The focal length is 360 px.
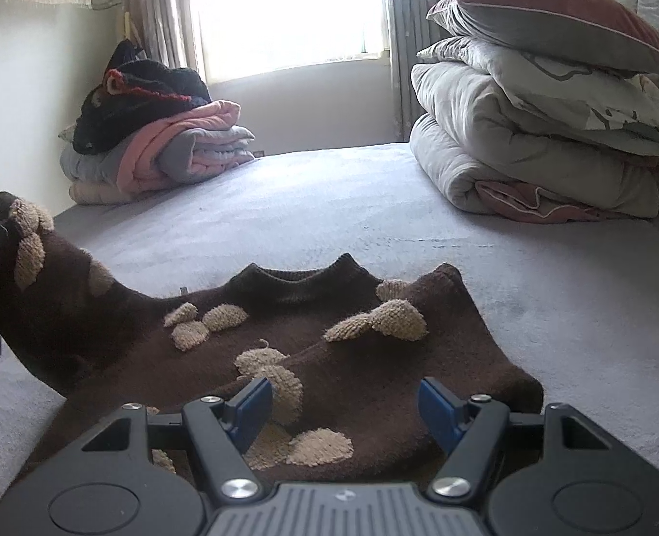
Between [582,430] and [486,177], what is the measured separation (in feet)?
1.809

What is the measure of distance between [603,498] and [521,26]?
55.4 cm

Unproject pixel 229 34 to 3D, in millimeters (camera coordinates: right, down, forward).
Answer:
(-745, -1735, 2178)

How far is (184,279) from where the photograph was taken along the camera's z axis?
0.471 m

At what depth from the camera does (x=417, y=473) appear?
0.174 meters

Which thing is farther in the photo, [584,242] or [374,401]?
[584,242]

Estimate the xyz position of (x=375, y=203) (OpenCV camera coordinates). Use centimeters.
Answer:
(8.5, -12.2, 66.6)

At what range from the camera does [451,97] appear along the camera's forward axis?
591mm

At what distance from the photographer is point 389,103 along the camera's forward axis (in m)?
2.174

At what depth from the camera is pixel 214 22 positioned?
6.989 feet

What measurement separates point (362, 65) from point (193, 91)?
1.371m

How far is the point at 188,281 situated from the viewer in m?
0.462

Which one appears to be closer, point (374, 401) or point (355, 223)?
point (374, 401)

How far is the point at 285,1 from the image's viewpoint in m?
2.046

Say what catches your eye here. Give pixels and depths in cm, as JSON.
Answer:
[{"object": "brown sweater", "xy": [351, 355], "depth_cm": 25.1}, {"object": "grey bed", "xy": [593, 331], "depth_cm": 26.6}, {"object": "pillow", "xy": [560, 24], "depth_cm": 33.8}]

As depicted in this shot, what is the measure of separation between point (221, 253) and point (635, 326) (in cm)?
55.4

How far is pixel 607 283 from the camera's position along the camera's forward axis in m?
0.329

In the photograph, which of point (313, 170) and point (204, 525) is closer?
point (204, 525)
